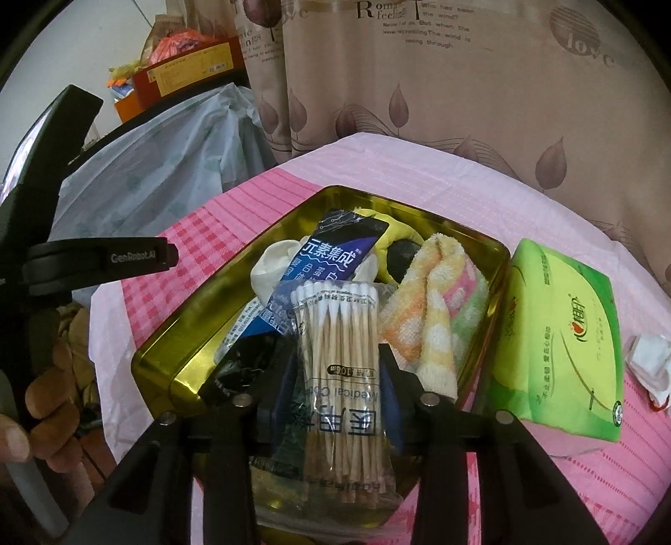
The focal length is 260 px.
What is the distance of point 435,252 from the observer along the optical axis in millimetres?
165

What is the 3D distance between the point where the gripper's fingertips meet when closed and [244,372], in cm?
5.9

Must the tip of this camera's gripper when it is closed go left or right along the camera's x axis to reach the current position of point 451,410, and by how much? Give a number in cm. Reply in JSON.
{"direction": "right", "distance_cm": 3.6}

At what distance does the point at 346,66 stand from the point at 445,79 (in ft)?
0.69

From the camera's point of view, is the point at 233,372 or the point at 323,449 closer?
the point at 323,449

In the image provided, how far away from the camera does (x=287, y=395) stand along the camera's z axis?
0.09 meters

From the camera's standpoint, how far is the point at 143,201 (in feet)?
1.83

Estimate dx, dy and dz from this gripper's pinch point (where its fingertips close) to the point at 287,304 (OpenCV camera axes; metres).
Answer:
(-0.029, -0.024, 0.020)

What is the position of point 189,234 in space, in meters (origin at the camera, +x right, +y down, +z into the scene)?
(-0.191, -0.065, 0.299)

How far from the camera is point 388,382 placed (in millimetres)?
88

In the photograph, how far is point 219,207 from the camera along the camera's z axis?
33.0 cm

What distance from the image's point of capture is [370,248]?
0.16 m

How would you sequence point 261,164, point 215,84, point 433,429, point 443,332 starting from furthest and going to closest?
1. point 261,164
2. point 215,84
3. point 443,332
4. point 433,429

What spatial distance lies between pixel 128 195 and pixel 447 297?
0.79 meters

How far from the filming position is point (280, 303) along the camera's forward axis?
0.504 ft

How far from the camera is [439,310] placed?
5.03 inches

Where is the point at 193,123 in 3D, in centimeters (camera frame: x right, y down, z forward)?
(-40.1, -45.8, 54.8)

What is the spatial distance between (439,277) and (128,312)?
0.31 meters

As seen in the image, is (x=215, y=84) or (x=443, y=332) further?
(x=215, y=84)

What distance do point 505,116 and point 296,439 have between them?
1.456 feet

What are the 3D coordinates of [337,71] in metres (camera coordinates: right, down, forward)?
(0.007, -0.423, 0.385)

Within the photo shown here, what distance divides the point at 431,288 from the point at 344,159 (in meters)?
0.32

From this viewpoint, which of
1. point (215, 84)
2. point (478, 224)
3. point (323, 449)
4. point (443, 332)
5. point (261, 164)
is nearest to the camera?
point (323, 449)

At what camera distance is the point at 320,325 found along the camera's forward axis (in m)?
0.11

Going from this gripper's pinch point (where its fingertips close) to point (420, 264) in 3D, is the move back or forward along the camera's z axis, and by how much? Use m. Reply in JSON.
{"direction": "forward", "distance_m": 0.028}

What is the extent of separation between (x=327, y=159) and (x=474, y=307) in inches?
13.38

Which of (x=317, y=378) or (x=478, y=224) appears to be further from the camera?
(x=478, y=224)
